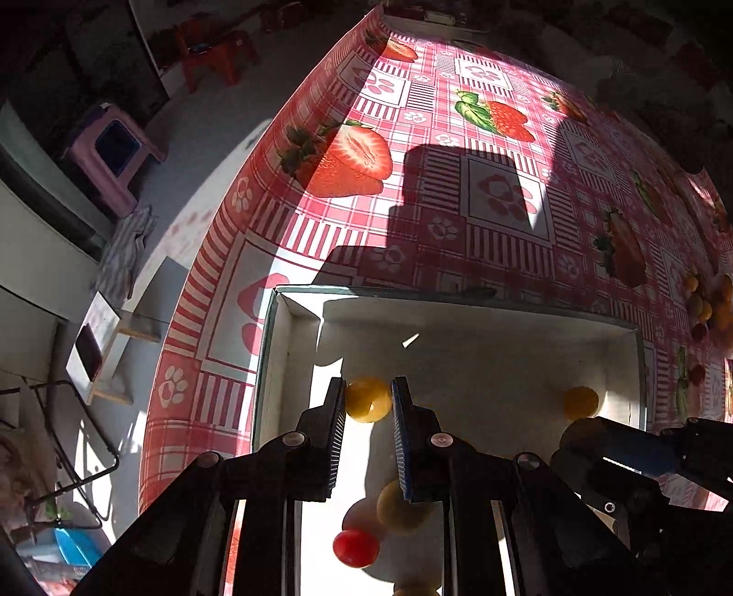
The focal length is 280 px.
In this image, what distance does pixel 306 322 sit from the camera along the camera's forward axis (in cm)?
14.0

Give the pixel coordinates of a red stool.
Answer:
(216, 51)

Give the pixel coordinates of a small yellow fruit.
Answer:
(366, 405)

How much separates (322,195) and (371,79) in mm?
168

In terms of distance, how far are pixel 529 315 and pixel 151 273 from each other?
1039 mm

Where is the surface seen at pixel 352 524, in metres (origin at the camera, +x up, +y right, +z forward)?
(-0.104, -0.008, 0.111)

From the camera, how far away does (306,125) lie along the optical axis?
0.516 ft

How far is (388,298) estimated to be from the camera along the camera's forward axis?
0.113m

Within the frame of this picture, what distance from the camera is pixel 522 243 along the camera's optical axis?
16.5cm

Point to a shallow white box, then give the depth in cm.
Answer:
(293,348), 13.6 cm

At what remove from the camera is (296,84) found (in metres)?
1.065

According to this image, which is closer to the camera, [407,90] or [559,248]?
[559,248]

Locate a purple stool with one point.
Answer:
(115, 151)

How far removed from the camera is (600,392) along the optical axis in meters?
0.133

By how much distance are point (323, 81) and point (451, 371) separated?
8.78 inches

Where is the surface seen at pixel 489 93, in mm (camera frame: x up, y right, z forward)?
(249, 137, 229)

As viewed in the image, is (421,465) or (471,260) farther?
(471,260)

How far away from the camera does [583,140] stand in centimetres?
21.5

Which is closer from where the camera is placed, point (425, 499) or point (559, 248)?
point (425, 499)

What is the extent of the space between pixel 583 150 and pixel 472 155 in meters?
0.170

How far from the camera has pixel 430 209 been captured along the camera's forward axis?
0.169 metres
